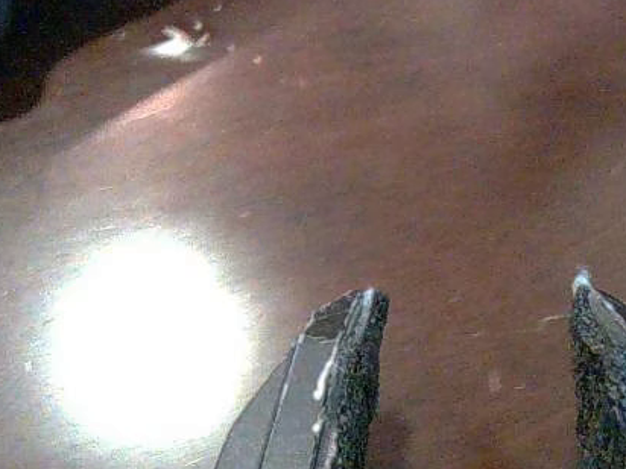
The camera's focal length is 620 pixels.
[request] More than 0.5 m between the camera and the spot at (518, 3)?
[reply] Nope.
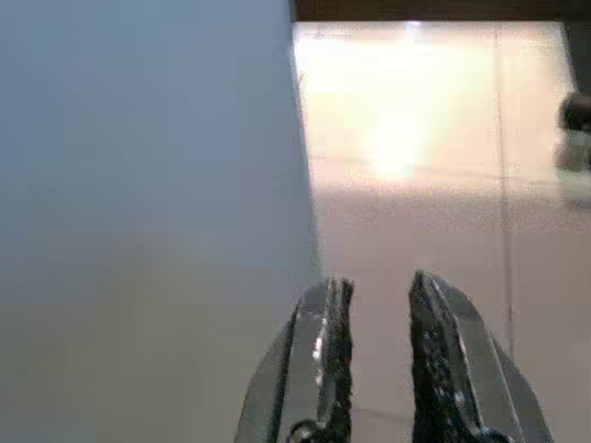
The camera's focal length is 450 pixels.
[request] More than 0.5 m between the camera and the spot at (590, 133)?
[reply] Yep.
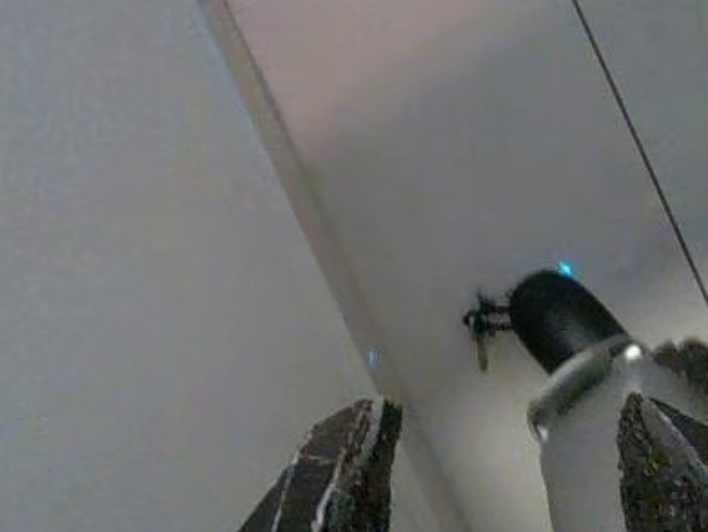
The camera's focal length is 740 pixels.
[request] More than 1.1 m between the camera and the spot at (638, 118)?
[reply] Nope.
